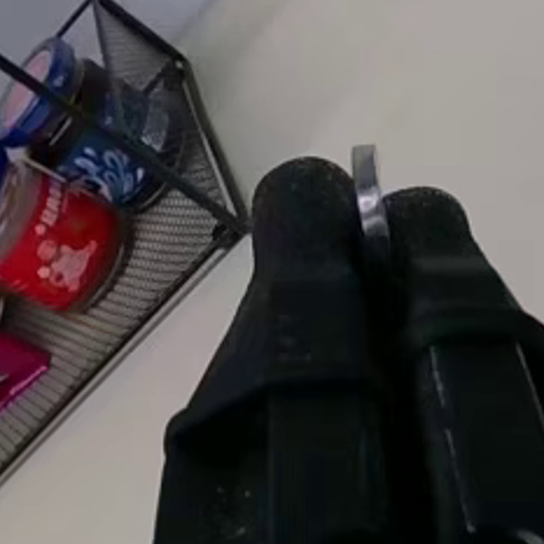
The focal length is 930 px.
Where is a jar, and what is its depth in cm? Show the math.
Location: (47, 241)
Edge pixels: (1, 286), (55, 177)
Size in the image = sqrt((55 - 1)^2 + (286 - 177)^2) = 122 px
Actual size ≈ 5.8 cm
Distance from the camera = focal length * actual size / size in the image = 930 * 5.8 / 122 = 44.2 cm
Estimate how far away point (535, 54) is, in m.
0.320
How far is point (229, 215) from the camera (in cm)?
39.1
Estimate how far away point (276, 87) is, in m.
0.445
